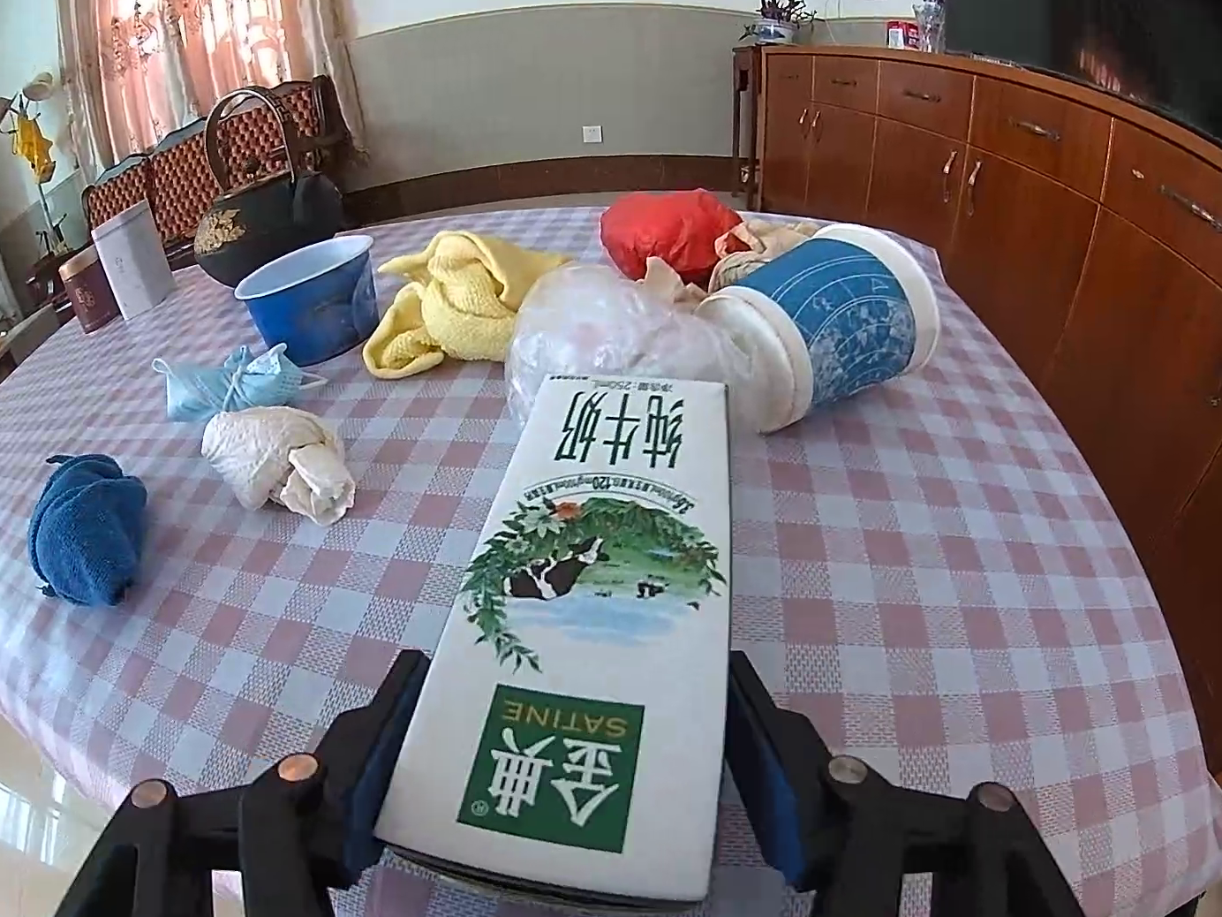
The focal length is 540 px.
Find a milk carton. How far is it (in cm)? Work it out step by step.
Pixel: (589, 617)
Opposite edges: (447, 614), (729, 649)
Span in pixels = √((729 − 447)² + (649 − 614)²) = 284 px
Physical span ≈ 5.2 cm
Distance from the camera = focal length × physical span / span in pixels = 540 × 5.2 / 284 = 9.9 cm
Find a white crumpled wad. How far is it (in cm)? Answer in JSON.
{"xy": [276, 462], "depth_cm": 16.5}
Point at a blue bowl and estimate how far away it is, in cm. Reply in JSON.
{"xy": [317, 294], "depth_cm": 24.0}
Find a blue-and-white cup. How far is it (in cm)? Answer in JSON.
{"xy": [838, 325], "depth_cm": 15.7}
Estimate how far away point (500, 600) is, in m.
0.101
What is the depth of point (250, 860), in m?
0.051
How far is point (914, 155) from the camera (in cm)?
88.0
